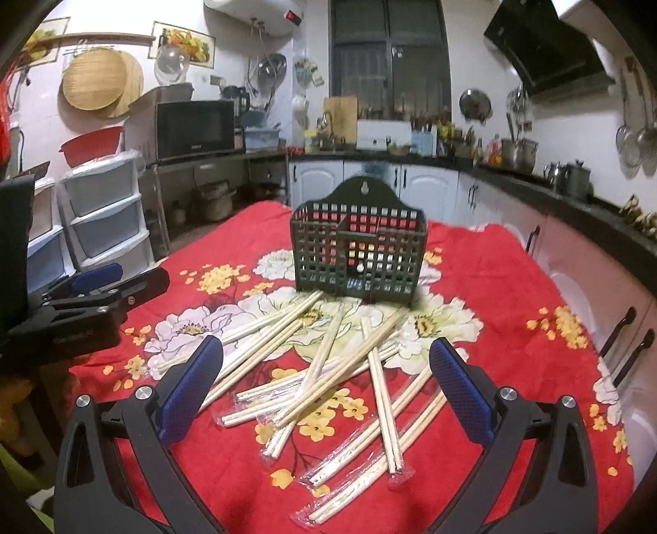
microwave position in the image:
(193, 127)
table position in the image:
(513, 296)
